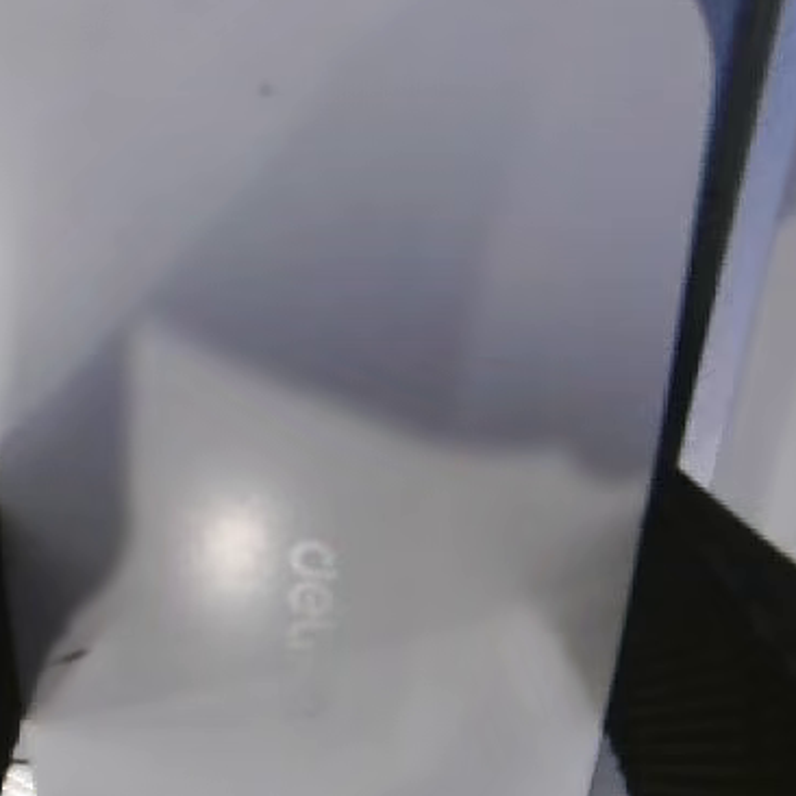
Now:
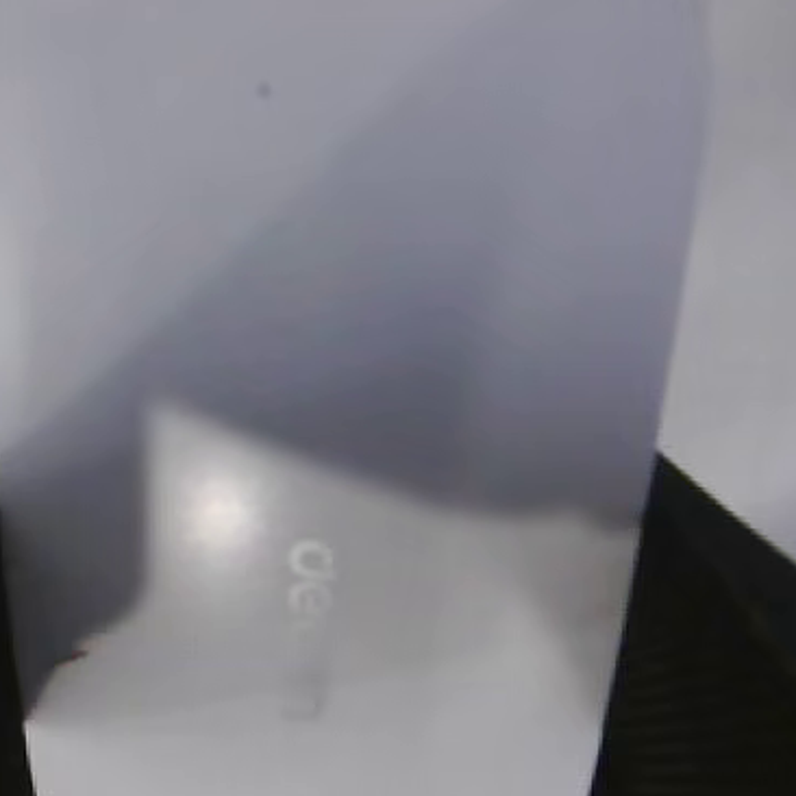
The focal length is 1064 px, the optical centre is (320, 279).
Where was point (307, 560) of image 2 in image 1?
moved
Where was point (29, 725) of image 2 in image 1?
moved
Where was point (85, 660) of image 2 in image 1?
moved
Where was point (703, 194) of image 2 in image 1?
out of view
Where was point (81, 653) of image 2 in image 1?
moved
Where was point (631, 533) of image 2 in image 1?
on the gripper
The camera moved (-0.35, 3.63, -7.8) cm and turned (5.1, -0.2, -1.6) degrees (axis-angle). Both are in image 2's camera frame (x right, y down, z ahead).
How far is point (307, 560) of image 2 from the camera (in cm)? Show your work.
Same point in image 1: it moved, so can't triangulate
Depth by eye: about 10.1 cm
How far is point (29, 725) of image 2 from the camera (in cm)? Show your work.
Same point in image 1: it moved, so can't triangulate
Depth by eye: about 10.9 cm
